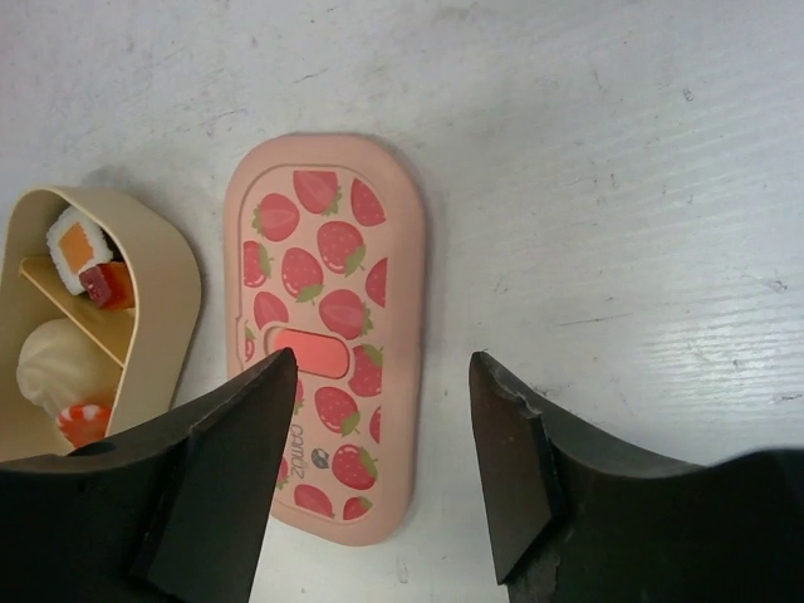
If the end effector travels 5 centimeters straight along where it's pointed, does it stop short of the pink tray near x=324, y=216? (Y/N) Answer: Y
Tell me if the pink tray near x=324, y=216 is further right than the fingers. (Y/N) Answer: N
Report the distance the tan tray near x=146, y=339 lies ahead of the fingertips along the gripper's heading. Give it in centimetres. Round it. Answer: Around 5 centimeters to go.
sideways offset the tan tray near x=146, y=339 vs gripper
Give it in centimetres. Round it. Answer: Best guess: 11 centimeters left.
